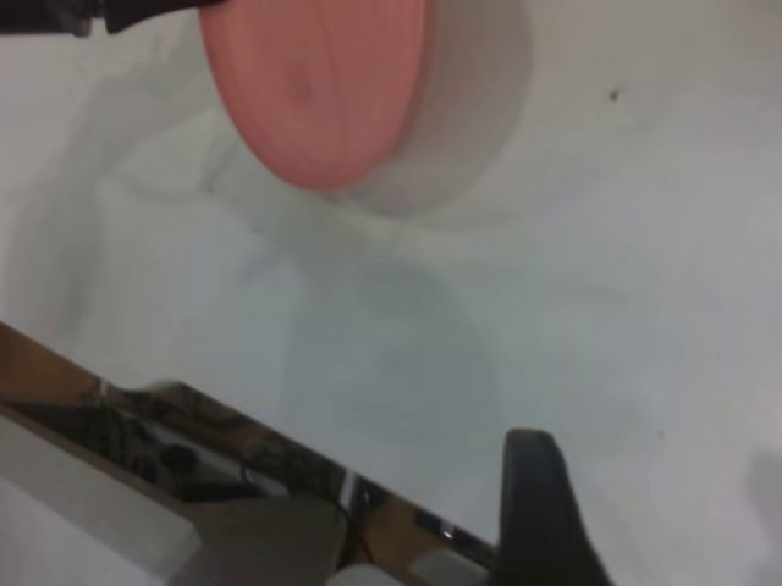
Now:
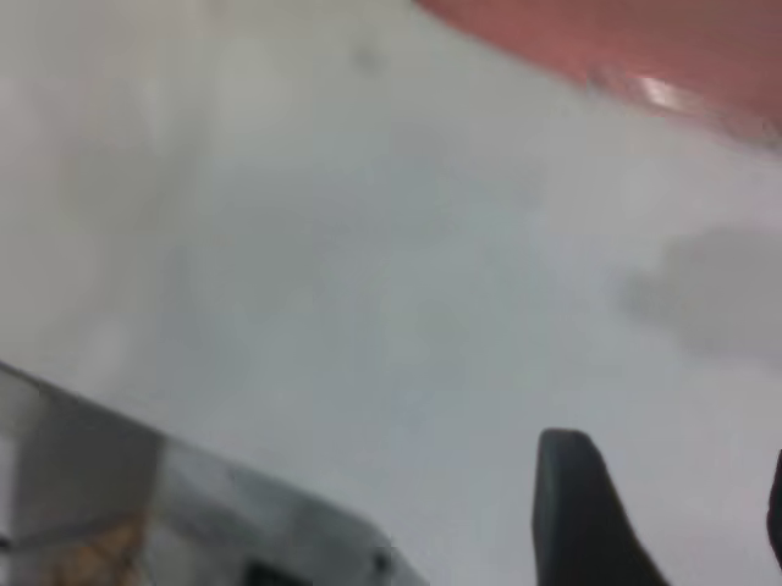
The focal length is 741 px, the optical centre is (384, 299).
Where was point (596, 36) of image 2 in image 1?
out of view
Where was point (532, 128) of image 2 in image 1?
out of view
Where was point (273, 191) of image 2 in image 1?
[506, 224]
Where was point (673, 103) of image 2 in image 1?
out of view
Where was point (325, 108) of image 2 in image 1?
[568, 147]
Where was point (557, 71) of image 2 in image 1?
out of view
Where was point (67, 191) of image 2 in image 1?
[309, 236]
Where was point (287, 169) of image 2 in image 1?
[524, 203]
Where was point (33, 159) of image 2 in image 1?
[283, 210]
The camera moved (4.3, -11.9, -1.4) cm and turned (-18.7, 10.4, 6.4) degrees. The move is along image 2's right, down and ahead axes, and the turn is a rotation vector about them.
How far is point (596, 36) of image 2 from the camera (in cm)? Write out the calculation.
Same point in image 1: out of view, so can't triangulate
Depth ≈ 31.3 cm
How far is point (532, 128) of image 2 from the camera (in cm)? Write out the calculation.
Same point in image 1: out of view, so can't triangulate
Depth ≈ 34.4 cm
